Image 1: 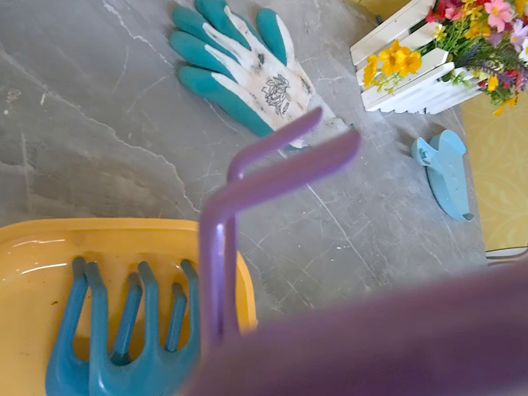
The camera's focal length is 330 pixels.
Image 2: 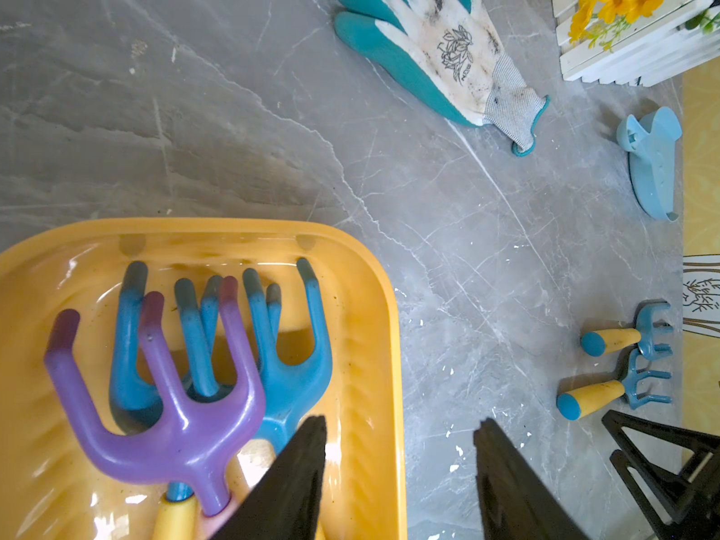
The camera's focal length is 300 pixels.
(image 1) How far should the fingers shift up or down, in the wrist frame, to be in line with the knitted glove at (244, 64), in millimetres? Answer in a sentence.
For the arm to point straight at the knitted glove at (244, 64), its up/down shift in the gripper's own frame is 54 mm up.
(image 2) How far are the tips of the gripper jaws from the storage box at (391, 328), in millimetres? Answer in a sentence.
Measured from the fingertips, the storage box at (391, 328) is 73 mm away.
